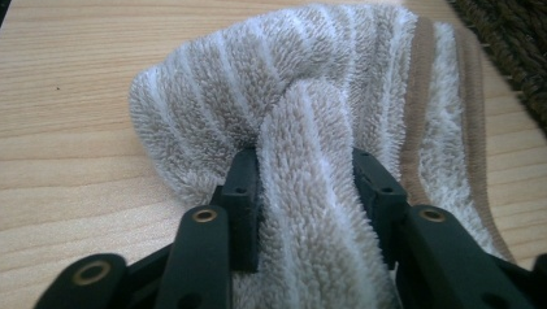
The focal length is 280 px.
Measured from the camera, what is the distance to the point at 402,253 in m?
0.071

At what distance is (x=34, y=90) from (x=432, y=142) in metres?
0.179

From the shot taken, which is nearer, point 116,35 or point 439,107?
point 439,107

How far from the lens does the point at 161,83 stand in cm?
9.3

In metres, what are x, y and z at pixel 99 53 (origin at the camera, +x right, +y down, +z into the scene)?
(-0.091, -0.053, 0.145)

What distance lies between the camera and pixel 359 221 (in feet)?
0.250

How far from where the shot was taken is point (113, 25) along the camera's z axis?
155 millimetres

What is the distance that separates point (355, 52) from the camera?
3.98 inches

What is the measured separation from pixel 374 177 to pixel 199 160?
58mm

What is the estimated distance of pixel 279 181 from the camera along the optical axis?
83mm

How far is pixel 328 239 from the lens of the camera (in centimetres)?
7.2

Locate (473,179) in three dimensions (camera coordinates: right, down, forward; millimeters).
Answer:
(72, 9, 100)

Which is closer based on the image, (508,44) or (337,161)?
(337,161)

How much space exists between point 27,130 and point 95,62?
45mm

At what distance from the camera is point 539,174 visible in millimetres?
128

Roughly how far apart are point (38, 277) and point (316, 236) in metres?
0.101

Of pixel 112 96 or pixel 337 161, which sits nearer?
pixel 337 161
